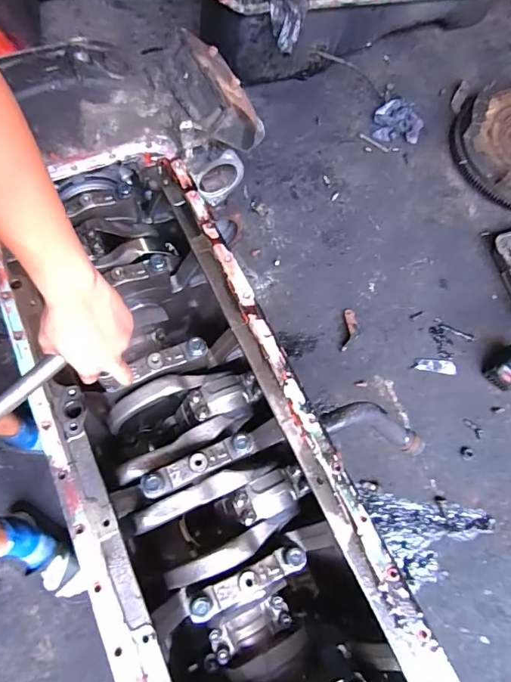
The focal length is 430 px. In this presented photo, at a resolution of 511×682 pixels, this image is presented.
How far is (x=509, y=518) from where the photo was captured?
1116 millimetres

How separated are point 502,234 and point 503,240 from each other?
0.019m

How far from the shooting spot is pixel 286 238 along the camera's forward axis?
1.348m

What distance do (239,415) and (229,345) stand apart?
0.416ft

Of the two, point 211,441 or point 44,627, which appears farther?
point 44,627

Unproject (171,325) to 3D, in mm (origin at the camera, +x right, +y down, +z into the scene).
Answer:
(-181, -32, 889)

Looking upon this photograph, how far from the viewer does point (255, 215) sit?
137.2 cm

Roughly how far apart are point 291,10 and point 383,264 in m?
0.795

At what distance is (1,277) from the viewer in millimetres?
642

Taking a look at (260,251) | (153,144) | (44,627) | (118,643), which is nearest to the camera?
(118,643)

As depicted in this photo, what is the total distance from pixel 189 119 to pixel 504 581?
1.228 m

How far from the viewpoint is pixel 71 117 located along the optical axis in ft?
2.171

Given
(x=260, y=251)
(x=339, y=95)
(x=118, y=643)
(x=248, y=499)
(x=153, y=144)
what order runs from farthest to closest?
(x=339, y=95) > (x=260, y=251) > (x=153, y=144) > (x=248, y=499) > (x=118, y=643)

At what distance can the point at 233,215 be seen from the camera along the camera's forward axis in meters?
1.018

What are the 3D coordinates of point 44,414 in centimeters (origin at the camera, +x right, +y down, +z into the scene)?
(-29.7, 10.3, 57.9)

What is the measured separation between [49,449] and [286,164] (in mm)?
1221

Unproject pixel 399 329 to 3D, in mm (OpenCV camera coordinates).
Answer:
(406, -34, 1267)

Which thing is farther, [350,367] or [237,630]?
[350,367]

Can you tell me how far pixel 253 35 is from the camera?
1343mm

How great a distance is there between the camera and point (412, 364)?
123.0 centimetres

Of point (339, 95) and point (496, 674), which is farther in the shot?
point (339, 95)

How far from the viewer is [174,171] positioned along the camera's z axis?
29.86 inches

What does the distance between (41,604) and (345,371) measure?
0.954 m
